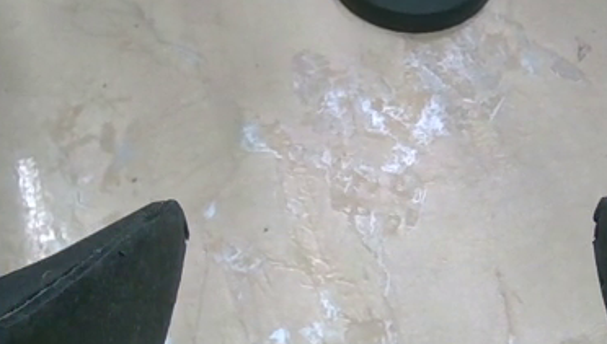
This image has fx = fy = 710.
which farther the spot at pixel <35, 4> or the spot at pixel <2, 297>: the spot at pixel <35, 4>
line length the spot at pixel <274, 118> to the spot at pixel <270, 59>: 4.0 centimeters
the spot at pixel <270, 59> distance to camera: 42.0 centimeters
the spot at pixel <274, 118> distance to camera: 40.3 centimeters
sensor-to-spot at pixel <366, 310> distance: 35.2 centimeters
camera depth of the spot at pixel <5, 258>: 37.7 centimeters
